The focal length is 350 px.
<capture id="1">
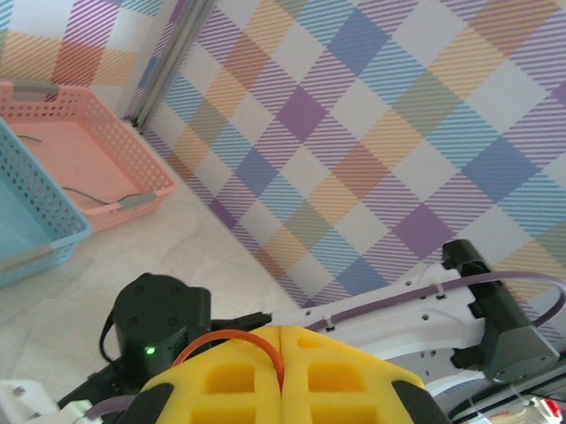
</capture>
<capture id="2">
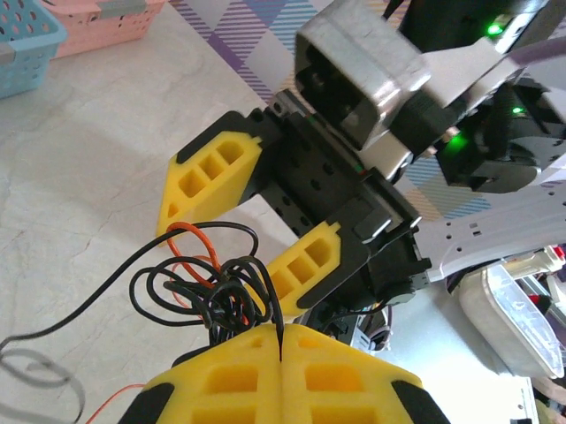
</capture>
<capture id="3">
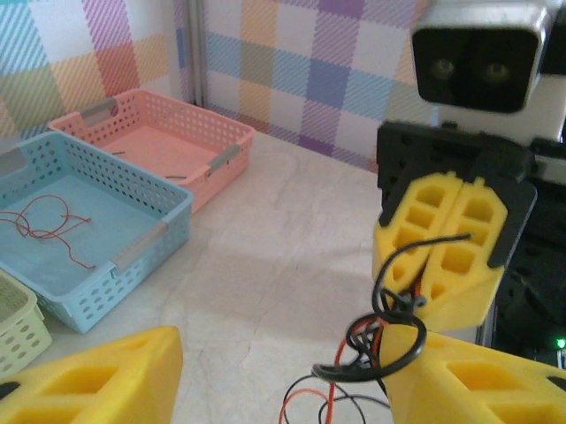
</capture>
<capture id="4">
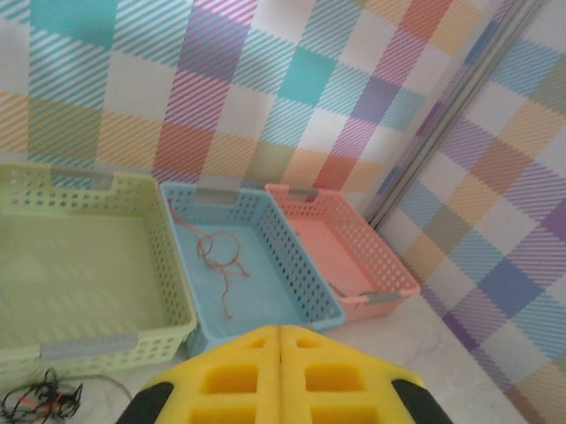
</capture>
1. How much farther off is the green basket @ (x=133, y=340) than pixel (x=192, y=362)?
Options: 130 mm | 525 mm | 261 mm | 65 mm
261 mm
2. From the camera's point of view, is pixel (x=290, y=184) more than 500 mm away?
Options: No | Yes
Yes
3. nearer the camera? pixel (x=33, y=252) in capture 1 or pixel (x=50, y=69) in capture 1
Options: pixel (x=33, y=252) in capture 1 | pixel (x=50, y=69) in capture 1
pixel (x=33, y=252) in capture 1
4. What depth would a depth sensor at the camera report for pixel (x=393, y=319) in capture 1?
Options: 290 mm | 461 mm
290 mm
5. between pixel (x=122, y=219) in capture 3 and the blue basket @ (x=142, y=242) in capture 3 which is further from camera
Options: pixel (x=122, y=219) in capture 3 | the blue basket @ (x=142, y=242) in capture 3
pixel (x=122, y=219) in capture 3
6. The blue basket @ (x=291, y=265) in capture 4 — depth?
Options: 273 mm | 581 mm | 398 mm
581 mm
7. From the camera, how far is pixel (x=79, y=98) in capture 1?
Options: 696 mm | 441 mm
696 mm
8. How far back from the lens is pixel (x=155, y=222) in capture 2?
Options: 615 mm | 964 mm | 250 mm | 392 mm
392 mm
